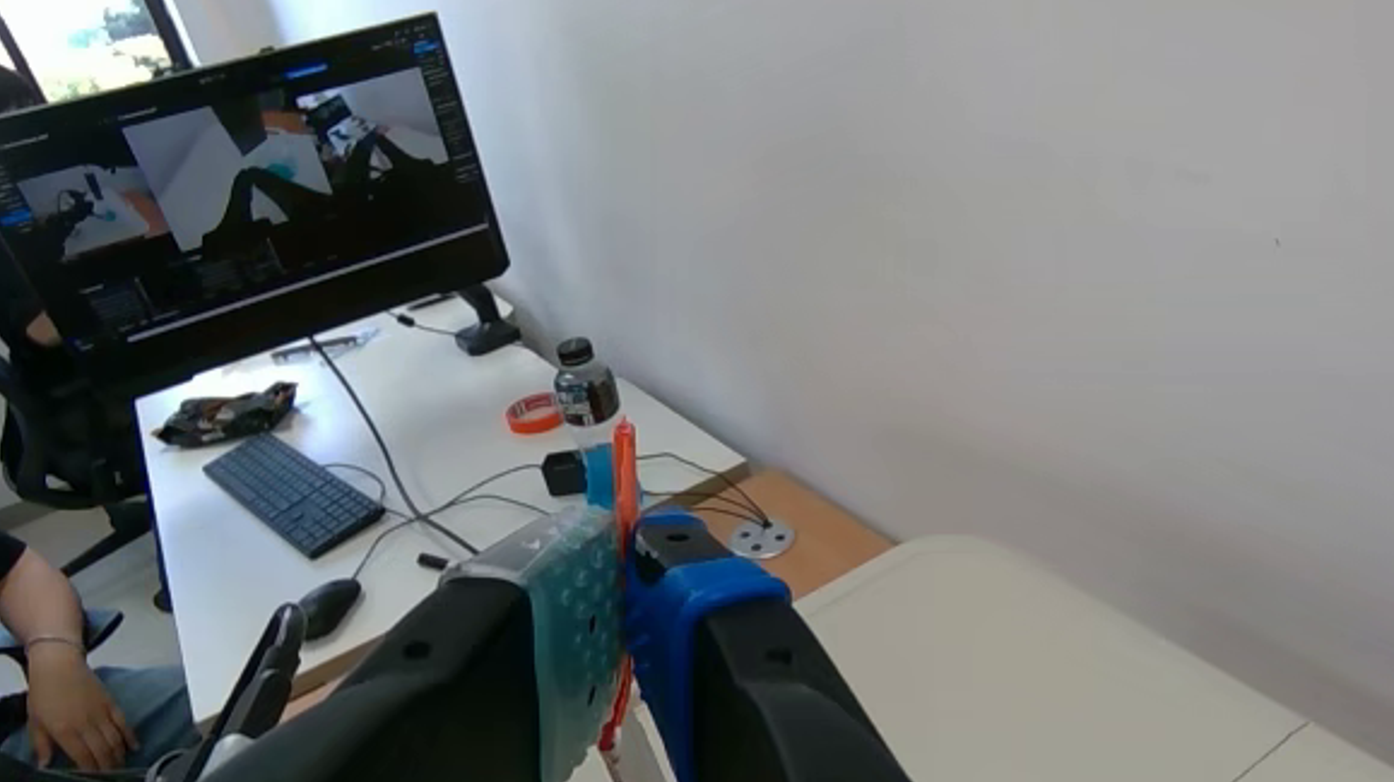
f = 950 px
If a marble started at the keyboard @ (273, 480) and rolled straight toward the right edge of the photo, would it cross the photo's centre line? yes
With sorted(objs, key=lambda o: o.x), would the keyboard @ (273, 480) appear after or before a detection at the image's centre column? before
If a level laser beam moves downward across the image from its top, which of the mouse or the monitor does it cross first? the monitor
